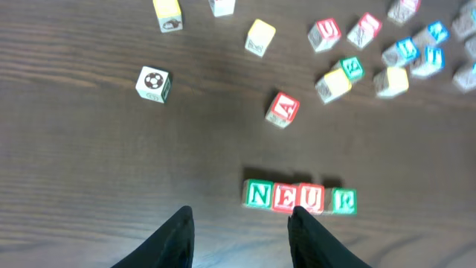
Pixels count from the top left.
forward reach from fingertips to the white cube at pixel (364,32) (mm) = 306
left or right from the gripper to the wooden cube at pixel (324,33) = right
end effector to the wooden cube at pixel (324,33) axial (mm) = 290
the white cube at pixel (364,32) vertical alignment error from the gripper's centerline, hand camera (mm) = 52 up
